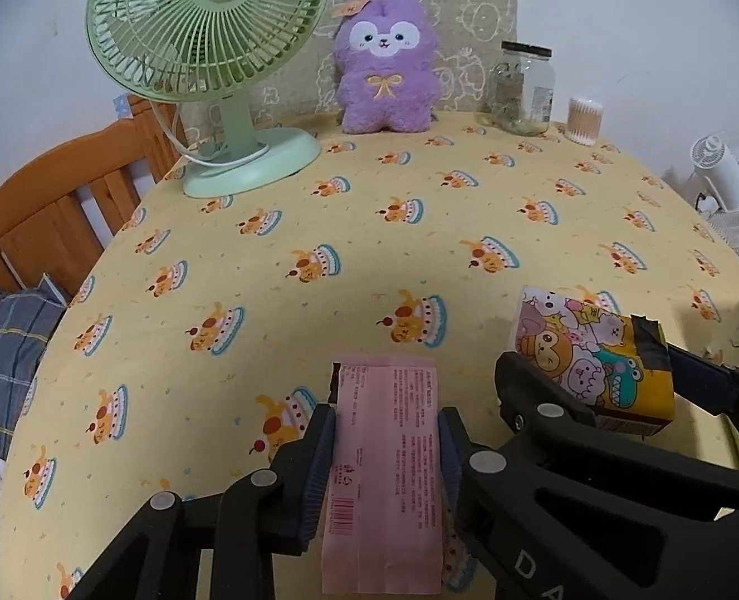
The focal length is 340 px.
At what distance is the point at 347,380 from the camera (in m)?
0.129

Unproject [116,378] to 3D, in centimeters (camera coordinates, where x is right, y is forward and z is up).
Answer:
(-15.9, 16.8, -4.5)

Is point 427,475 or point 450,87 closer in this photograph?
point 427,475

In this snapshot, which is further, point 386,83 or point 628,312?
point 386,83

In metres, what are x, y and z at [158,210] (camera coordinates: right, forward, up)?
(-0.240, 0.328, 0.106)

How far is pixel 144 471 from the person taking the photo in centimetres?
12.7

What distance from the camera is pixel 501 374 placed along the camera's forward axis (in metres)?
0.113

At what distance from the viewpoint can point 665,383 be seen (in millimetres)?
93

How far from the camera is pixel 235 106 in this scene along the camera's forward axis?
0.317 meters

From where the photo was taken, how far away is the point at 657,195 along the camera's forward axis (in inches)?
11.78

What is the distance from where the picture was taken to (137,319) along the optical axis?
0.203m

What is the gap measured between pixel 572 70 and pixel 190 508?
709 mm

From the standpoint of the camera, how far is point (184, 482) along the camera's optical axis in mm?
125

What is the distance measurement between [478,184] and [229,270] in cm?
22.8

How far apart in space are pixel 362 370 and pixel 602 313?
104 millimetres

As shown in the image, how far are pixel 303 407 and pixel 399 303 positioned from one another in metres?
0.080

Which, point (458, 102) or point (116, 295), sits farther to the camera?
point (458, 102)
